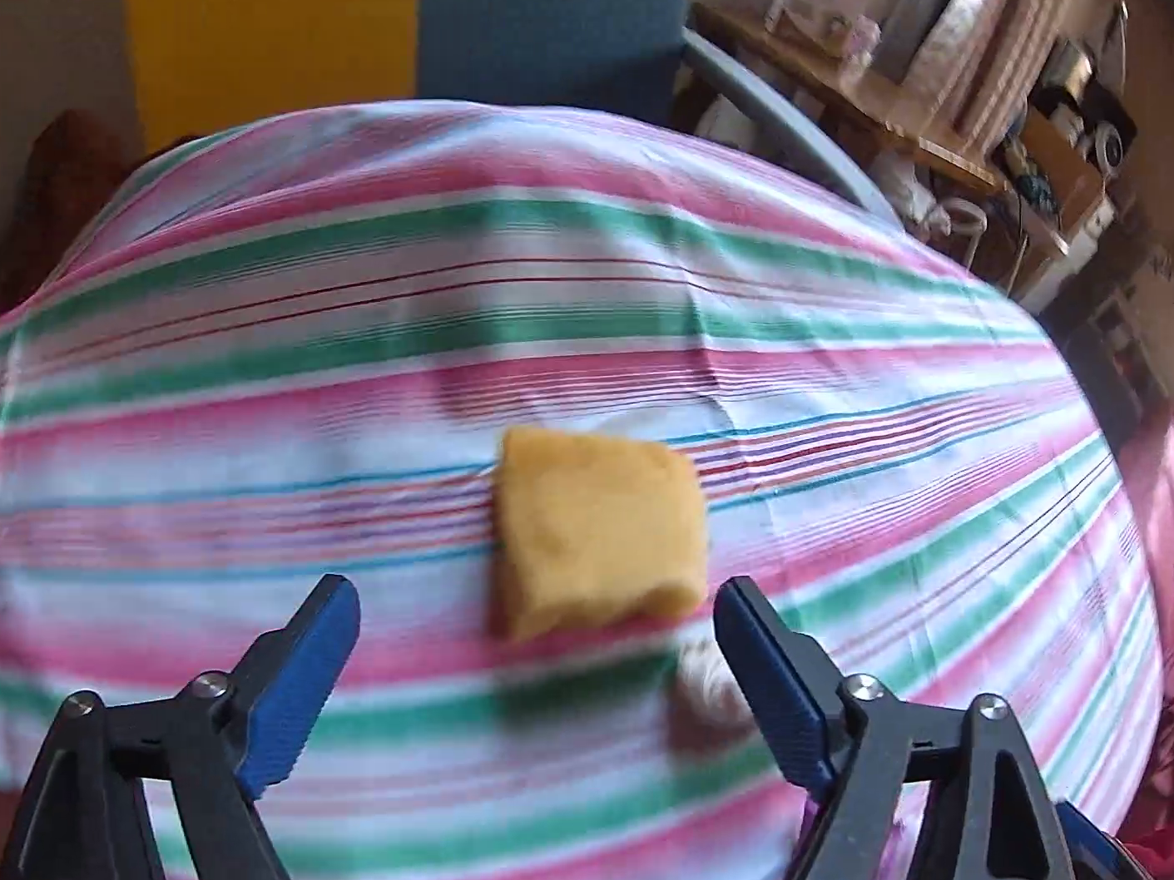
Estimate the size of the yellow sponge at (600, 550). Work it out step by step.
Physical size ~ 5.9 cm
Endpoints: (600, 435), (600, 628)
Size in the image = 628 - 435 = 193 px
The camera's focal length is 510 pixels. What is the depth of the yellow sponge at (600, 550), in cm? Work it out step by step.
Distance from the camera = focal length * physical size / size in the image = 510 * 5.9 / 193 = 15.6 cm
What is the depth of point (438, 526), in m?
0.17
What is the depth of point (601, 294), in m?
0.20
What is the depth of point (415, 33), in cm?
46.7
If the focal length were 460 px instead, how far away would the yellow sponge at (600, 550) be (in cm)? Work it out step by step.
Distance from the camera = focal length * physical size / size in the image = 460 * 5.9 / 193 = 14.1 cm
